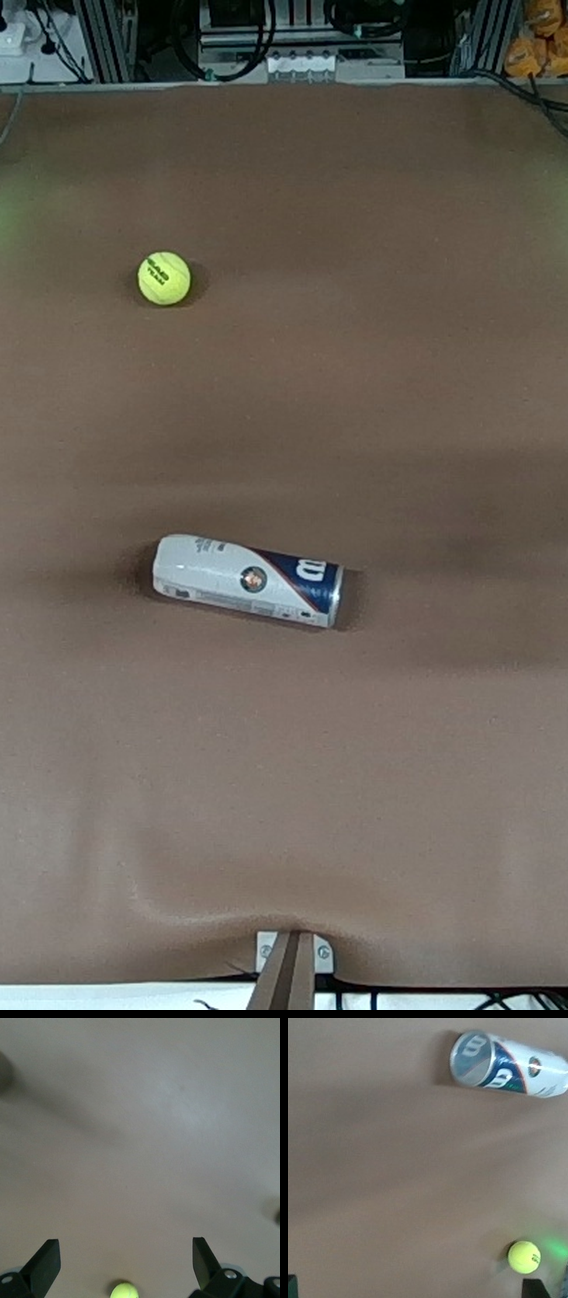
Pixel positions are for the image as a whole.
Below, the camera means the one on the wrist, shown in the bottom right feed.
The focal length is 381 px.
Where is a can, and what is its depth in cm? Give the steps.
Position in the image: (509, 1066)
Edge pixels: (507, 1091), (514, 1041)
Size in pixels = √((514 - 507)² + (1091 - 1041)²) = 50 px
Real size ≈ 6.8 cm
Distance from the camera = focal length × real size / size in pixels = 381 × 6.8 / 50 = 51.8 cm
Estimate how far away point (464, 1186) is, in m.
0.649
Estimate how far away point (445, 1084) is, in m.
0.544
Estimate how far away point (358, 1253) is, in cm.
55.3
